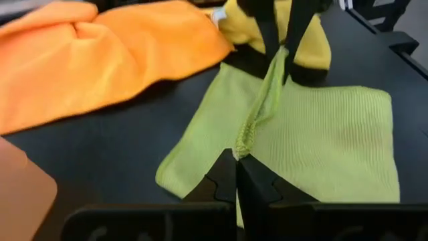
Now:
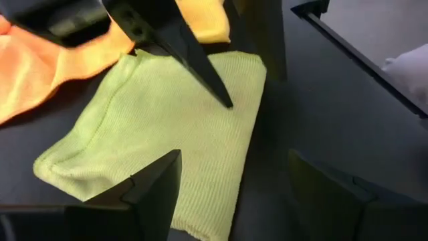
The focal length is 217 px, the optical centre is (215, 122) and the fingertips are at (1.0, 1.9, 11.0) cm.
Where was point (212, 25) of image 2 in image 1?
[320, 52]
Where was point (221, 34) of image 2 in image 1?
[326, 62]
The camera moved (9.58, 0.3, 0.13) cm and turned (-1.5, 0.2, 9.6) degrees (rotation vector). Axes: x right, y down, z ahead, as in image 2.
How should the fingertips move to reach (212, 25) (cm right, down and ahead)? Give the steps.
Same point in image 1: (320, 52)
Lens distortion: small
Without the rotation = (320, 52) rotated by (1.5, -0.2, -9.6) degrees = (306, 29)
Shift in x = 306 − 212 = 94 px
Pixels from centre = 306 − 215 = 91 px
Depth = (focal length × move right − pixels from centre × move ahead) ÷ shift = (217 × 9.58 − 91 × 0.13) ÷ 94 = (2078.86 − 11.83) ÷ 94 = 2067.03 ÷ 94 = 22.0 cm
Right of the camera = (x − centre x) × depth ÷ focal length = (212 − 215) × 22.0 ÷ 217 = -0.3 cm
Down from the camera = (y − centre y) × depth ÷ focal length = (25 − 122) × 22.0 ÷ 217 = -9.8 cm
From the fingertips = (right, down, depth) − fingertips = (-0.3, -9.8, 22.0) − (1.0, 1.9, 11.0) = (-1.3, -11.7, 11.0) cm
Between the fingers? no
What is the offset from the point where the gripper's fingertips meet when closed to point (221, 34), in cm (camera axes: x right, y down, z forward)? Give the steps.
Same point in image 1: (326, 62)
Lens distortion: small
Without the rotation = (326, 62) rotated by (1.5, -0.2, -9.6) degrees = (314, 38)
Shift in x = 314 − 221 = 93 px
Pixels from centre = 314 − 215 = 99 px
Depth = (focal length × move right − pixels from centre × move ahead) ÷ shift = (217 × 9.58 − 99 × 0.13) ÷ 93 = (2078.86 − 12.87) ÷ 93 = 2065.99 ÷ 93 = 22.2 cm
Right of the camera = (x − centre x) × depth ÷ focal length = (221 − 215) × 22.2 ÷ 217 = 0.6 cm
Down from the camera = (y − centre y) × depth ÷ focal length = (34 − 122) × 22.2 ÷ 217 = -9.0 cm
From the fingertips = (right, down, depth) − fingertips = (0.6, -9.0, 22.2) − (1.0, 1.9, 11.0) = (-0.4, -10.9, 11.2) cm
Between the fingers? no
